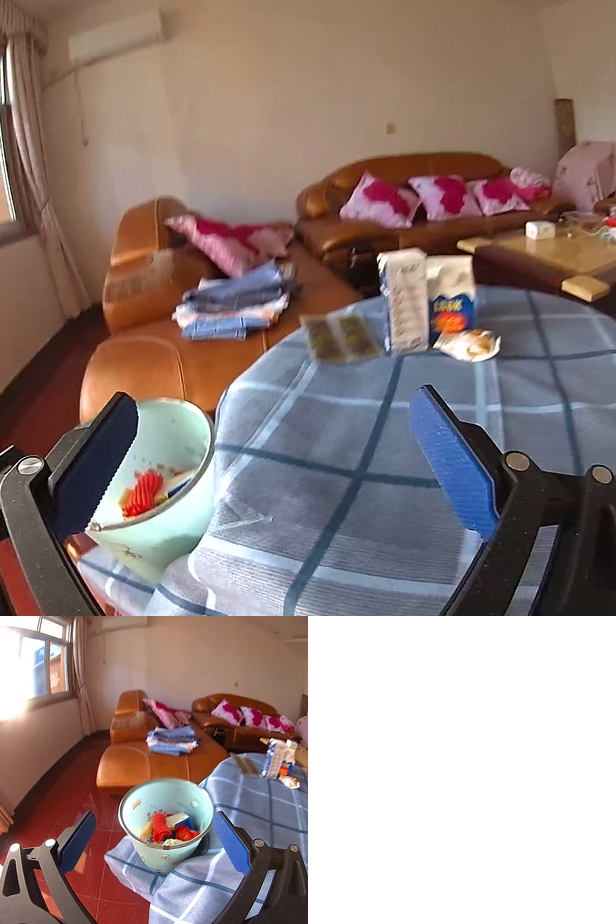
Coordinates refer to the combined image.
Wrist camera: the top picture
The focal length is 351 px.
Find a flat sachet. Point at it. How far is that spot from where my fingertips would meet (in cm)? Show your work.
Where the fingertips would meet: pixel (272, 392), depth ≈ 12.9 cm
Flat sachet: pixel (340, 337), depth ≈ 49.7 cm
Ahead = object depth − fingertip depth = 49.7 − 12.9 = 36.8 cm
Right of the fingertips ≈ 10.1 cm
Down from the fingertips ≈ 2.5 cm
Total distance = √(ahead² + right² + down²) = √(36.8² + 10.1² + 2.5²) = 38.2 cm
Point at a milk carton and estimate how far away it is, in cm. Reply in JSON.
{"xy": [402, 303], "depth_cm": 41.7}
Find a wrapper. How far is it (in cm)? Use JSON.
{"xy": [470, 346], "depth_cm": 38.9}
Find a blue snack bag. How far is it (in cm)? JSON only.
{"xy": [450, 303], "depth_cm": 42.7}
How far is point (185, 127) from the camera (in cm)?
250.0
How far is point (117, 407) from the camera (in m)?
0.104
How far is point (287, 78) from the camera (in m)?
2.467
